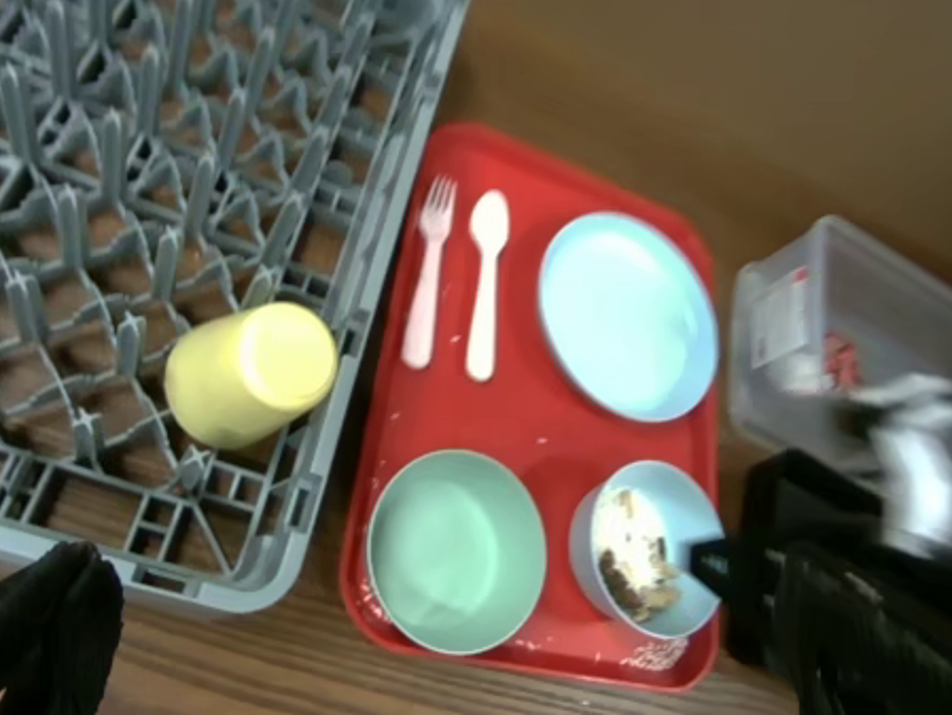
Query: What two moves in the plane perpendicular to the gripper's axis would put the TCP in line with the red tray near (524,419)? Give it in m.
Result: 0.057 m to the right; 0.211 m down.
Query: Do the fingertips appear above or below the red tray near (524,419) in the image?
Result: Below.
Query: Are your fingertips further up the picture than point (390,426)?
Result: No.
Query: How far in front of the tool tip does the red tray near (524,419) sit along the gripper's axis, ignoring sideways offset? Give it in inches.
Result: About 14.3 in.
